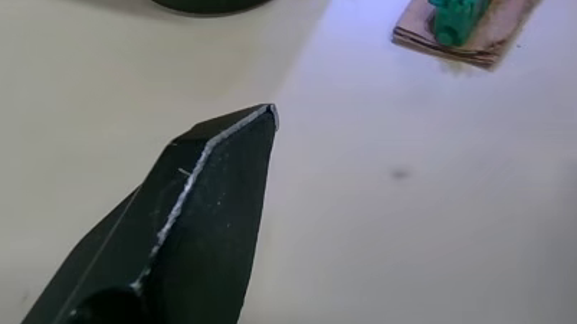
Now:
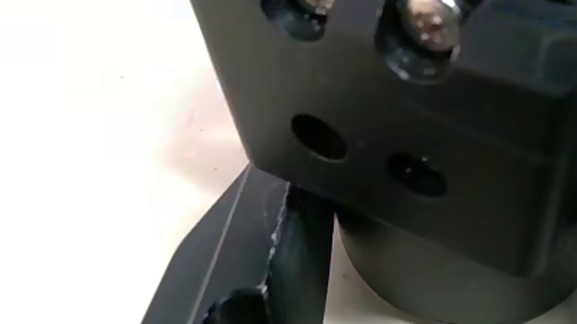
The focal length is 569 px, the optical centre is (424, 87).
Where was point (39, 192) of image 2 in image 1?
out of view
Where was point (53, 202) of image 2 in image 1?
out of view
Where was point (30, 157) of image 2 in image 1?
out of view
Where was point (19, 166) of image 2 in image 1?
out of view
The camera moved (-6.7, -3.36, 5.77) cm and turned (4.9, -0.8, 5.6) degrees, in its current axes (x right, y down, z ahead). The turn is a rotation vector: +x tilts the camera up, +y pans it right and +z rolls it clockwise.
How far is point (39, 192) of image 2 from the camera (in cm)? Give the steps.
In image 1: out of view, so can't triangulate
Depth: about 10.3 cm
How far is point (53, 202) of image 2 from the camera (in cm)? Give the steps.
In image 1: out of view, so can't triangulate
Depth: about 10.2 cm
